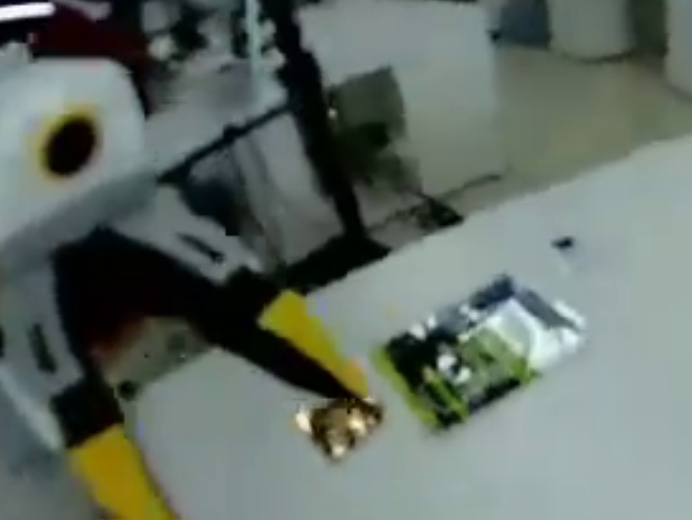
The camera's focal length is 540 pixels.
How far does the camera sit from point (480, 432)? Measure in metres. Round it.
about 0.35 meters
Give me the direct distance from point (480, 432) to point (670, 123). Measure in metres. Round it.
about 2.52 meters
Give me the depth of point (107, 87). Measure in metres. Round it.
about 0.17 meters
